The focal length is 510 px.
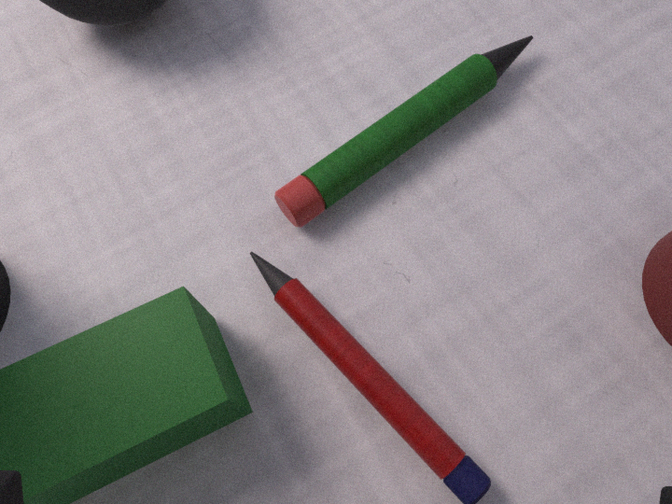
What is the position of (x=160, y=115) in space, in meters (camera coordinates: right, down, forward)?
(-0.067, -0.052, 0.196)

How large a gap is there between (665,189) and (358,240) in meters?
0.107

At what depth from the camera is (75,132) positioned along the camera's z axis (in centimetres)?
19.5

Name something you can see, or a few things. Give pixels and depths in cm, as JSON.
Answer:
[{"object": "block", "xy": [116, 399], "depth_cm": 12.4}, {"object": "marker", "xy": [394, 134], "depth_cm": 17.2}, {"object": "pen", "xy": [377, 386], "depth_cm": 14.5}]

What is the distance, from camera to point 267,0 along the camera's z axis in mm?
217

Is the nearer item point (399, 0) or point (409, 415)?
point (409, 415)

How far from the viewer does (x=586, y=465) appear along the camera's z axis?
5.68 inches

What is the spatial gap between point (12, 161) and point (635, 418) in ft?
0.744

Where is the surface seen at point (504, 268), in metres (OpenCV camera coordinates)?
(0.055, 0.005, 0.168)

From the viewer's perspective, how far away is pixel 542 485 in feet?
0.468

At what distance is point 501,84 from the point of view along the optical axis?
196 millimetres

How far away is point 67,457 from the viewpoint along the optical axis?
11.9 centimetres

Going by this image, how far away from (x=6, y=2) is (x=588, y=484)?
11.26 inches

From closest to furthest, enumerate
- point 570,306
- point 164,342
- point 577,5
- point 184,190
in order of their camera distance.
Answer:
1. point 164,342
2. point 570,306
3. point 184,190
4. point 577,5

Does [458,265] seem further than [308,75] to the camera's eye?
No

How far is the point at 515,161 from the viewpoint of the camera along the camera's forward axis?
18.3cm

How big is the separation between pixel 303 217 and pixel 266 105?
57 mm

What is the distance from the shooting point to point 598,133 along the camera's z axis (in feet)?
0.610
